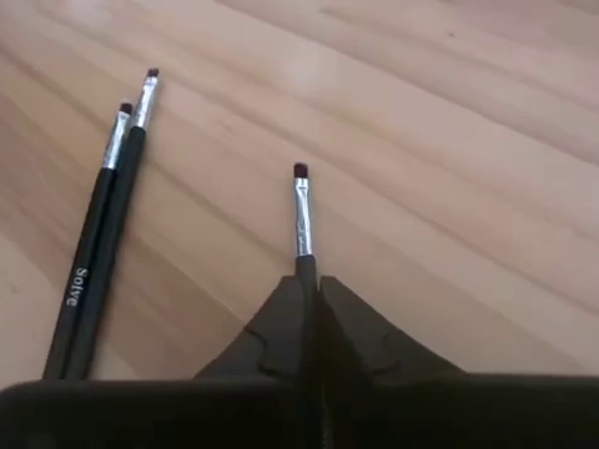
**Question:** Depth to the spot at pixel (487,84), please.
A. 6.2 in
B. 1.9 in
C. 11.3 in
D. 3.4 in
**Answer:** A.

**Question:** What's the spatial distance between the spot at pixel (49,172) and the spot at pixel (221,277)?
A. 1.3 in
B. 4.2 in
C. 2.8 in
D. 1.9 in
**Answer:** C.

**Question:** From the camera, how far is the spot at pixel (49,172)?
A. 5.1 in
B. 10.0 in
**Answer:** A.

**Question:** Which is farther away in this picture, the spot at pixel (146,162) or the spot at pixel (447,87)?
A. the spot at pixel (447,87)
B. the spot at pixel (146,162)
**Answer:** A.

